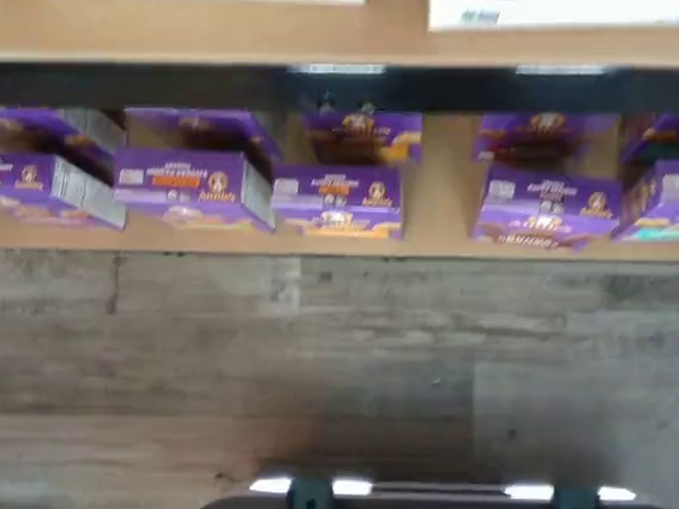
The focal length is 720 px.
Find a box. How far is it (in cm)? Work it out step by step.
Position in the image: (532, 209)
Edge pixels: (483, 201), (618, 220)
Size in pixels = √((618 - 483)² + (220 - 201)²) = 136 px
Actual size ≈ 13.4 cm
Distance from the camera = focal length · actual size / size in pixels = 720 · 13.4 / 136 = 70.9 cm
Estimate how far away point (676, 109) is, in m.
0.349
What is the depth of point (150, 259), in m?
1.030
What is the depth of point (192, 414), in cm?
100.3
